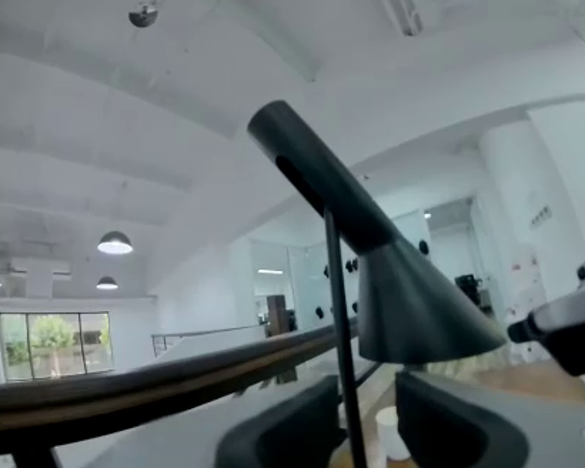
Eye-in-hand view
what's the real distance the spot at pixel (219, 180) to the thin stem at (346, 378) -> 3.73 m
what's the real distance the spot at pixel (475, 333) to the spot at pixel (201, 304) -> 4.27 m
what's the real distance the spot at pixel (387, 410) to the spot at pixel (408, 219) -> 3.46 m
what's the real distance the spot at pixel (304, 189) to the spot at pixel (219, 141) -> 3.72 m
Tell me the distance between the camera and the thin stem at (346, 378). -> 0.12 m
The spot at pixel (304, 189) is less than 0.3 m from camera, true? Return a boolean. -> true
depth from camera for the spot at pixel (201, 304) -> 3.80 m
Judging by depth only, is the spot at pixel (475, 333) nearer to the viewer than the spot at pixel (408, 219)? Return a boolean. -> true
